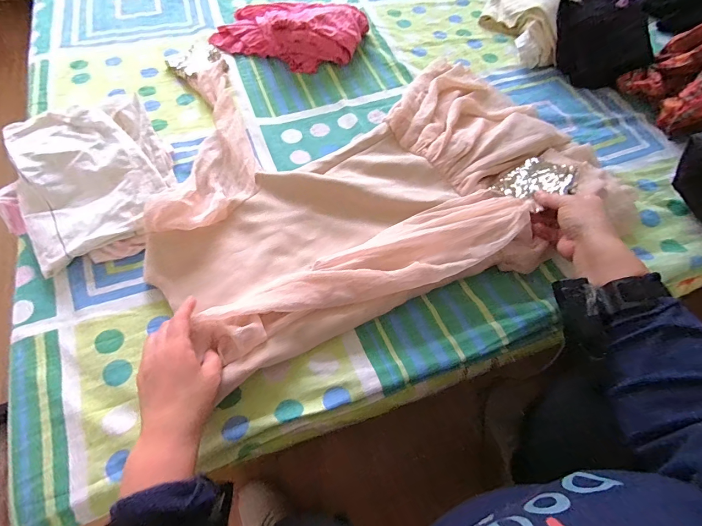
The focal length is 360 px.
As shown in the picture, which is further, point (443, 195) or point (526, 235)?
point (443, 195)

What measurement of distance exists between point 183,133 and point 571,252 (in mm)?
645

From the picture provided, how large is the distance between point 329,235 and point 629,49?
66.5 cm

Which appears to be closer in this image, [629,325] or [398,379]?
[629,325]

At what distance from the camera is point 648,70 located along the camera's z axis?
2.238 ft

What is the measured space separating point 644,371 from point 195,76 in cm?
81.5

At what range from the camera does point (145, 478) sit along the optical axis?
12.34 inches

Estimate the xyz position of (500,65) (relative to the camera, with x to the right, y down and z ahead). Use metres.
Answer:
(0.317, -0.418, 0.767)

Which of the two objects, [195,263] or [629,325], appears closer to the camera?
[629,325]

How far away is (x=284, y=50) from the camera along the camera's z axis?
2.332ft

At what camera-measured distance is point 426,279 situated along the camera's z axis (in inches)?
18.56

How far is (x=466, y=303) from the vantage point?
19.87 inches

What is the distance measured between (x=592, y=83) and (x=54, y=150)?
95.5 centimetres

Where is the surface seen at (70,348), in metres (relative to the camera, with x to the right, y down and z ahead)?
(-0.357, 0.109, 0.462)

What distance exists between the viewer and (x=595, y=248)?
0.428 m

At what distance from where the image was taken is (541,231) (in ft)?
1.667

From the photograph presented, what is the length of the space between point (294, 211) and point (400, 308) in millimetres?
215

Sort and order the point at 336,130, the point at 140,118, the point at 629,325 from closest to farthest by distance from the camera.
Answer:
the point at 629,325 < the point at 140,118 < the point at 336,130

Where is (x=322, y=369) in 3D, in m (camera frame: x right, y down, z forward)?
(-0.036, 0.134, 0.456)

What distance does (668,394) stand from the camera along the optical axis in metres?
0.335

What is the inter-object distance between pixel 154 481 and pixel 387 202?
17.35 inches

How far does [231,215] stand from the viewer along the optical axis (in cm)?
54.1

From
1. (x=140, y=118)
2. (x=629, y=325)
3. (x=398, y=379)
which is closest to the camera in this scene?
(x=629, y=325)
